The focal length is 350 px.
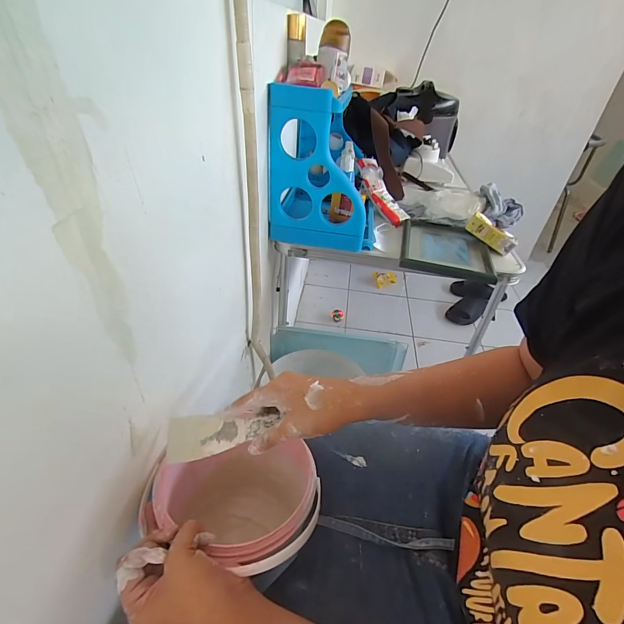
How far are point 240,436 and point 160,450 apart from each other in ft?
0.37

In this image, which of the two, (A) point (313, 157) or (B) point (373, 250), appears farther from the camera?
(B) point (373, 250)

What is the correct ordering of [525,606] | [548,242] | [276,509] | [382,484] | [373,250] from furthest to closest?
[548,242] > [373,250] > [276,509] > [382,484] > [525,606]

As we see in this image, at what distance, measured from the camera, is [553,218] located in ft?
7.12

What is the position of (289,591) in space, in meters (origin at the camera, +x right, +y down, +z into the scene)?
(-0.023, 0.291, 0.363)

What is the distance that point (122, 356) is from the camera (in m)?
0.33

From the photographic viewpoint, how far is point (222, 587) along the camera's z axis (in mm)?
303

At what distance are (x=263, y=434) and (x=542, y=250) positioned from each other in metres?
2.59

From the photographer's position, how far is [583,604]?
0.16m

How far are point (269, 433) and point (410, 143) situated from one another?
115.6cm

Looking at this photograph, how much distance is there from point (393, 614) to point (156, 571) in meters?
0.23

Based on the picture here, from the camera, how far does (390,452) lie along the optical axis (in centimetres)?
46.2

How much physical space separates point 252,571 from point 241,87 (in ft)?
1.85

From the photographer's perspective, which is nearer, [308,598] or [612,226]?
[612,226]

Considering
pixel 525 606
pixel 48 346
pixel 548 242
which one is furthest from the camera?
pixel 548 242

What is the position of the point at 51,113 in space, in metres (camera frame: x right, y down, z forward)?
(-0.161, -0.123, 0.224)

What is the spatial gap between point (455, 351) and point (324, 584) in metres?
1.26

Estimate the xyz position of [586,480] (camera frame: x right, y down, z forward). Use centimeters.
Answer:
(15.5, 9.5, 19.1)

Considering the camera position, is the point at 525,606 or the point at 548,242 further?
the point at 548,242

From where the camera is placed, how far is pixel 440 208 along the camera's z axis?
924mm

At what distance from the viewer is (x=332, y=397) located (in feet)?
1.17

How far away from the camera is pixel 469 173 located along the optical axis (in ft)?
6.14

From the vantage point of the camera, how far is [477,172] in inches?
73.72
